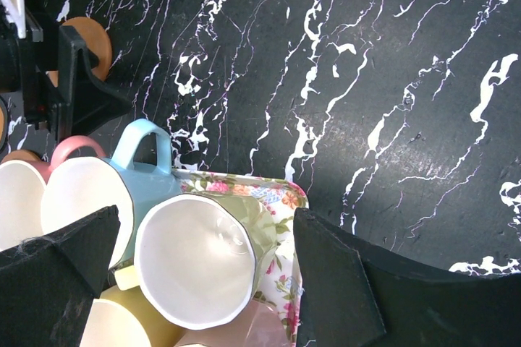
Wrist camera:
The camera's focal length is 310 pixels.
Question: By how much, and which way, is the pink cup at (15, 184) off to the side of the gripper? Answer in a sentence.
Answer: Seen from the wrist camera, the pink cup at (15, 184) is offset from the fingertips by 16.8 cm left.

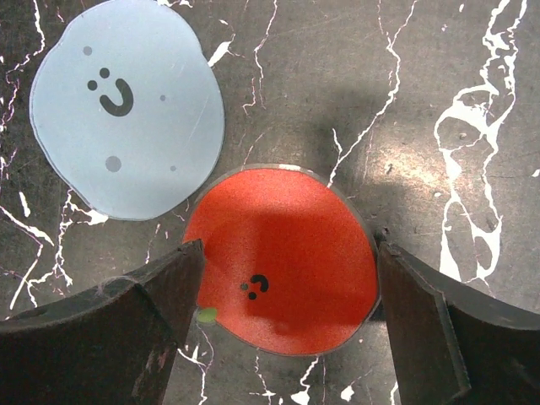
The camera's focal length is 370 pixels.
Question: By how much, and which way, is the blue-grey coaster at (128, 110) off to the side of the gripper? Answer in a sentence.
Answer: Seen from the wrist camera, the blue-grey coaster at (128, 110) is offset from the fingertips by 6.6 cm left.

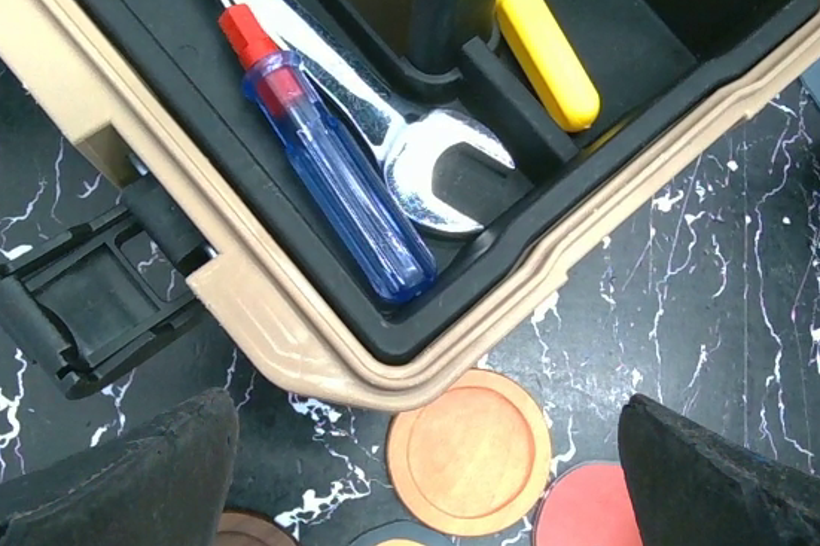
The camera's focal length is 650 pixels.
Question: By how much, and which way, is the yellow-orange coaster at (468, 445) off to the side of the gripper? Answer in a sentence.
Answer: Seen from the wrist camera, the yellow-orange coaster at (468, 445) is offset from the fingertips by 1.9 cm right.

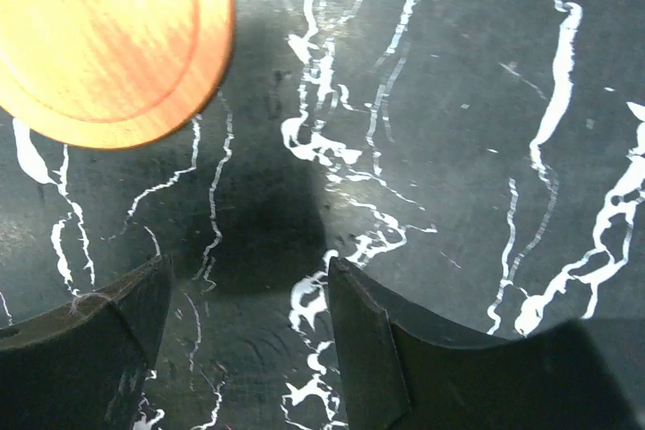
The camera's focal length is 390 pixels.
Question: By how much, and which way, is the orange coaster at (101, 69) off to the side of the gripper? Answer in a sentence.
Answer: Seen from the wrist camera, the orange coaster at (101, 69) is offset from the fingertips by 4.7 cm left.

